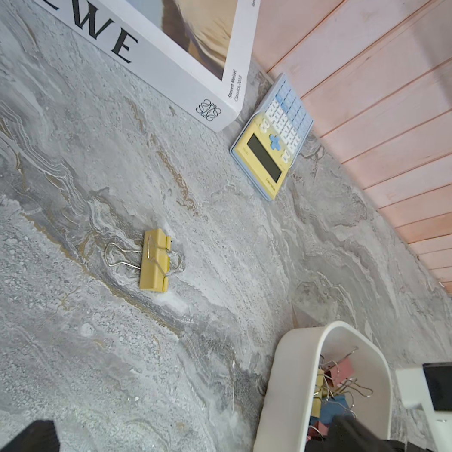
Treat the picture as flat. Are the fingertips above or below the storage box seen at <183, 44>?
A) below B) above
A
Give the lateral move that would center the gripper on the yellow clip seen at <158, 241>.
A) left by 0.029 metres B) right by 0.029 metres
A
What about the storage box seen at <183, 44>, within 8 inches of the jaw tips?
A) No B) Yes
A
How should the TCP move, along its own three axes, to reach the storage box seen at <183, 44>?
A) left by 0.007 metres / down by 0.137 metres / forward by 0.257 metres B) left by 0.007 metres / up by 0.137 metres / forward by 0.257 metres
B
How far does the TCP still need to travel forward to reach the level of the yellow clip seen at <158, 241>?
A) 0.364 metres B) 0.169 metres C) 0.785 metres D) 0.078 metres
B
